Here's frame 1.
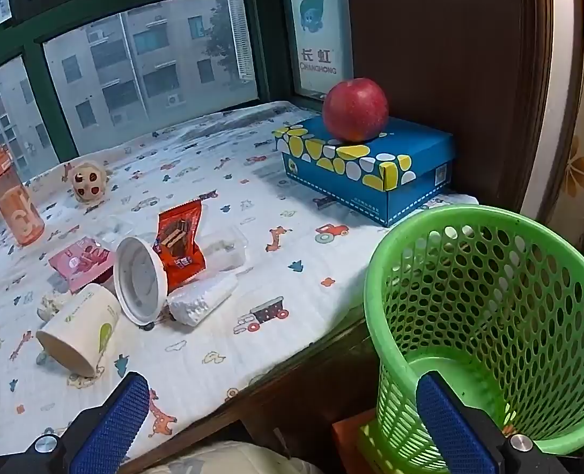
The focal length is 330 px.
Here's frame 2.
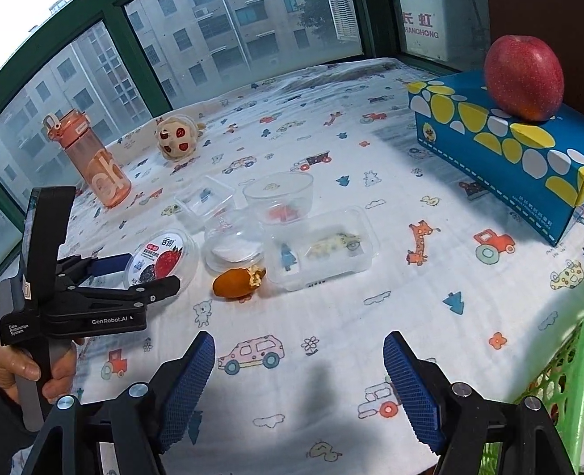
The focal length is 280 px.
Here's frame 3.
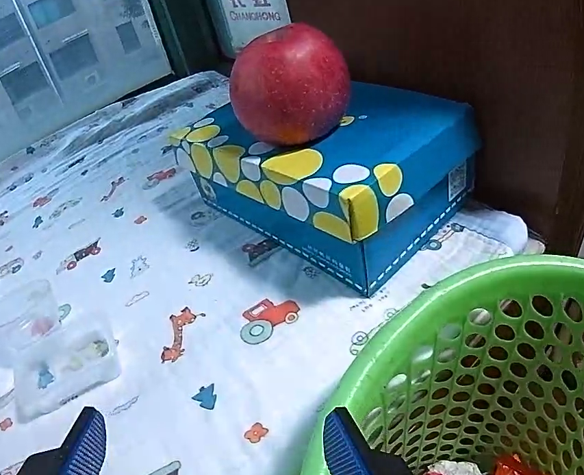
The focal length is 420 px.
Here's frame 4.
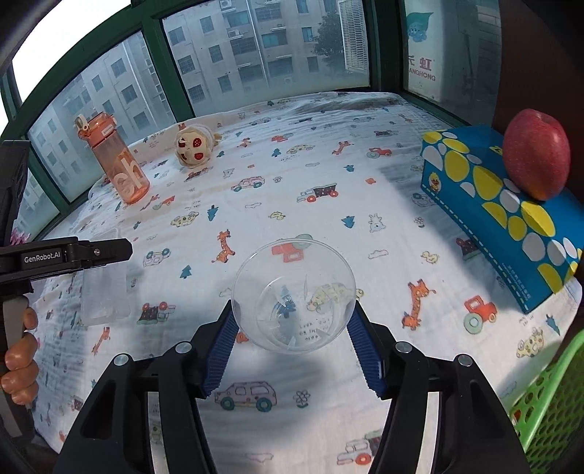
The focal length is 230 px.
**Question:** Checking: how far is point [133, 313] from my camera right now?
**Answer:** 22.2 centimetres

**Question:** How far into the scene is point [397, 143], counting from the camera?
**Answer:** 34.1 centimetres

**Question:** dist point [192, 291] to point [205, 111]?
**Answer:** 54.2 centimetres

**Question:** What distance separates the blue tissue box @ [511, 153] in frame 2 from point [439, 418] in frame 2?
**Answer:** 22.3 centimetres

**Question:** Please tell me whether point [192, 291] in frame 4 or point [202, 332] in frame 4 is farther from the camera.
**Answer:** point [192, 291] in frame 4

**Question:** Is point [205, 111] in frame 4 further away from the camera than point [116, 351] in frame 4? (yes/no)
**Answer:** yes

